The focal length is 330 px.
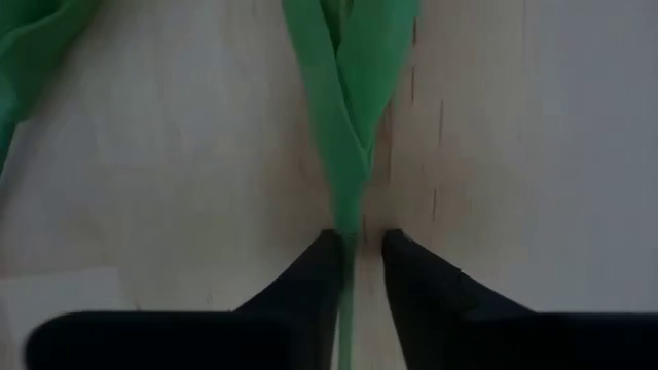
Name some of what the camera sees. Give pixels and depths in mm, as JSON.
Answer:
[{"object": "thin green stem", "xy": [345, 206], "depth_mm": 94}]

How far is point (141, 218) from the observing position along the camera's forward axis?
99 millimetres

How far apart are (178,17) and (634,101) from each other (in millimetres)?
130

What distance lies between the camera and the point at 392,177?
0.318ft

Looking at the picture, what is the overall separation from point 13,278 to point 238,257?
0.07m

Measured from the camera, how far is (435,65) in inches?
3.63

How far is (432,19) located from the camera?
89mm

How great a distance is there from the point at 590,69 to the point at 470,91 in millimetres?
35

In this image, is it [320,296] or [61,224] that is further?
[61,224]

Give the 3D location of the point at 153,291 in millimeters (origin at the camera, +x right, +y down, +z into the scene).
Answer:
(-56, 33, 104)

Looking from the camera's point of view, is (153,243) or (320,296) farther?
(153,243)

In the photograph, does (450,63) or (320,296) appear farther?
(450,63)

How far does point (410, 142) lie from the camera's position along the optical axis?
96mm

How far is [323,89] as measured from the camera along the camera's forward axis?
85 millimetres

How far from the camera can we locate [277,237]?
0.10m

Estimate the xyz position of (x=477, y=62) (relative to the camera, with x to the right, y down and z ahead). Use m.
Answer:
(0.040, -0.035, 0.092)

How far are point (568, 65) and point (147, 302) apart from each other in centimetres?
14.4

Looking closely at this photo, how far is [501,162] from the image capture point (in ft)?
0.32
